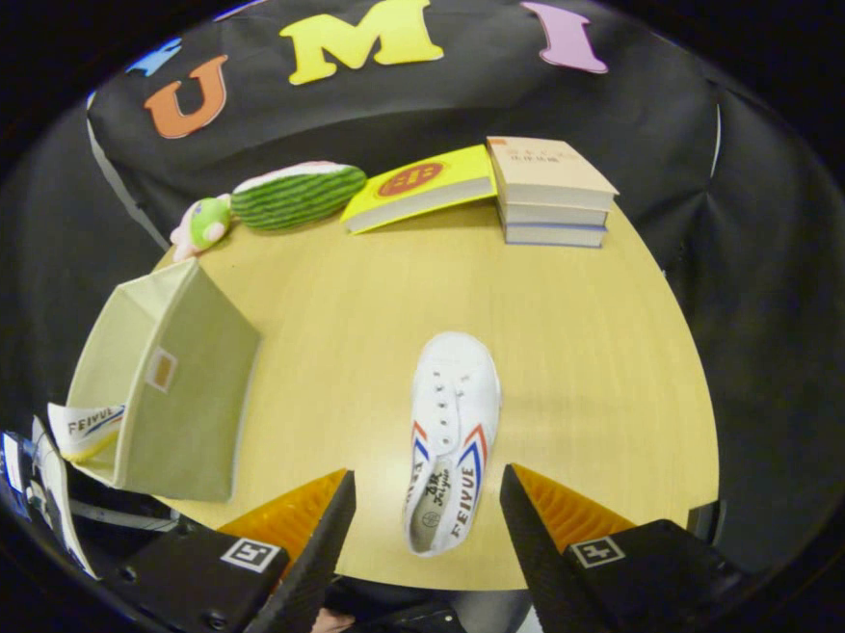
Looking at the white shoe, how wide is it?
6.9 cm.

